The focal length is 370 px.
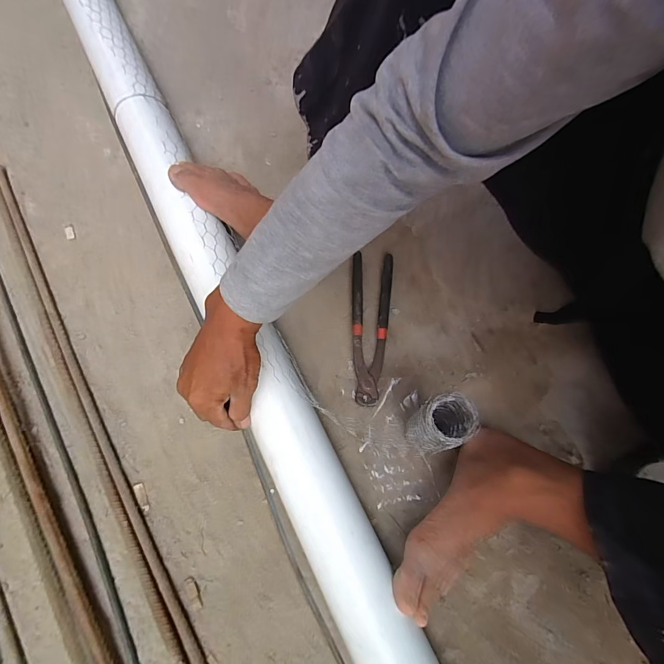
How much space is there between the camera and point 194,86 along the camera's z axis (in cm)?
63.2

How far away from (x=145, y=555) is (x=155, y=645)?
0.09 m

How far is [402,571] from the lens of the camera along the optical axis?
365mm

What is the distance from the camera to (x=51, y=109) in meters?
0.61

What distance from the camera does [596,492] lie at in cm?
32.6

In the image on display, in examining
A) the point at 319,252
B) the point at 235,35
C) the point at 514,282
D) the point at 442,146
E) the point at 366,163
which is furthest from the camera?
the point at 235,35

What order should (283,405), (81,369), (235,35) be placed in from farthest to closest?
(235,35) > (81,369) > (283,405)

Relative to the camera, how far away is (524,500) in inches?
14.11

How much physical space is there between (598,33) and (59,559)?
23.12 inches

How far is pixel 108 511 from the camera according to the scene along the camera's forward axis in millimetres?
425

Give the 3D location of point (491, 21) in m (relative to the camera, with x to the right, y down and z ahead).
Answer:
(0.077, -0.151, 0.179)

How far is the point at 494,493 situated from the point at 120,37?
0.81m

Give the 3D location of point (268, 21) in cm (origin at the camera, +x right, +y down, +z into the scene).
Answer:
(-12.0, -59.2, 69.8)

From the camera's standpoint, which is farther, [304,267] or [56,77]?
[56,77]

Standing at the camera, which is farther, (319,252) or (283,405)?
(283,405)

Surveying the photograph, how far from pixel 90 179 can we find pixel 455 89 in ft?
1.92

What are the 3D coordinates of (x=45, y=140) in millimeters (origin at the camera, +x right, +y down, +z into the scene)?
(-461, -308, 587)

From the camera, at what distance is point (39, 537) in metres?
0.40

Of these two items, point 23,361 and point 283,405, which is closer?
point 283,405

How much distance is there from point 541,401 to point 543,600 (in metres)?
0.23

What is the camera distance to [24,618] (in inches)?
15.30

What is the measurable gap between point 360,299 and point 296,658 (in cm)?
42.2

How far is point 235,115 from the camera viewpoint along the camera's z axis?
617 millimetres
